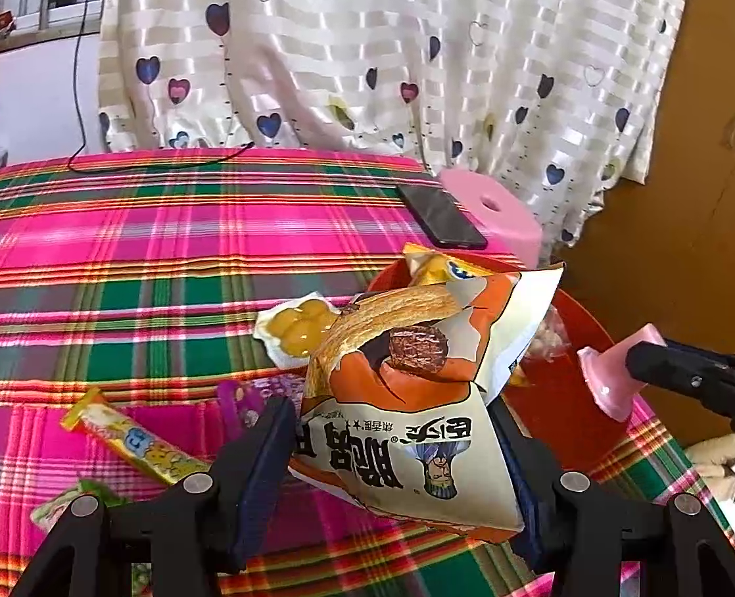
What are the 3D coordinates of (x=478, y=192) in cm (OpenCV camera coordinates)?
(22.6, -21.8, 78.6)

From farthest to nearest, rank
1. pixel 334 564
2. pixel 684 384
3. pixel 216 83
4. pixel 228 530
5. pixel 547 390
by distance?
pixel 216 83
pixel 547 390
pixel 334 564
pixel 684 384
pixel 228 530

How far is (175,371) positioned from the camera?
25.8 cm

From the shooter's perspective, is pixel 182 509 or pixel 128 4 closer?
pixel 182 509

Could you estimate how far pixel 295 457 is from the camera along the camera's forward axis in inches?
4.42

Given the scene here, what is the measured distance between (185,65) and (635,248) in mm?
1099

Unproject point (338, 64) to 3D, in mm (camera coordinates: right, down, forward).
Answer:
(-54, -416, 631)

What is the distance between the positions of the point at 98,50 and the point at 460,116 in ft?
2.395

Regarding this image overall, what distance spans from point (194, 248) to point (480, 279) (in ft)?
1.080

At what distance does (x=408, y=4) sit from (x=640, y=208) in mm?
746

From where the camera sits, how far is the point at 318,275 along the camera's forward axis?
1.239ft

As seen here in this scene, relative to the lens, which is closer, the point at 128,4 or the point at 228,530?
the point at 228,530

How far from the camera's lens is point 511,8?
0.638 m

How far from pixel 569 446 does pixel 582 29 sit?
2.916 ft

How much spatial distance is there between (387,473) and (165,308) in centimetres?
27.4

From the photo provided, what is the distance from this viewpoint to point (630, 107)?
75.0 cm

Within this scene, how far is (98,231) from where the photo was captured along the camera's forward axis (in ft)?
1.185

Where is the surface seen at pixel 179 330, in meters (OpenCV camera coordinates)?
(-0.145, 0.024, 0.288)

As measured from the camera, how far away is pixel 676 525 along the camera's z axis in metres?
0.052

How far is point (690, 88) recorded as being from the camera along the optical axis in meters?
0.638

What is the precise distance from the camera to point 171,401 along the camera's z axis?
0.780ft

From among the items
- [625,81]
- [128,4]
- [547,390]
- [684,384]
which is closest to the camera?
[684,384]

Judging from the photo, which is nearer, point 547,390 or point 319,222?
point 547,390
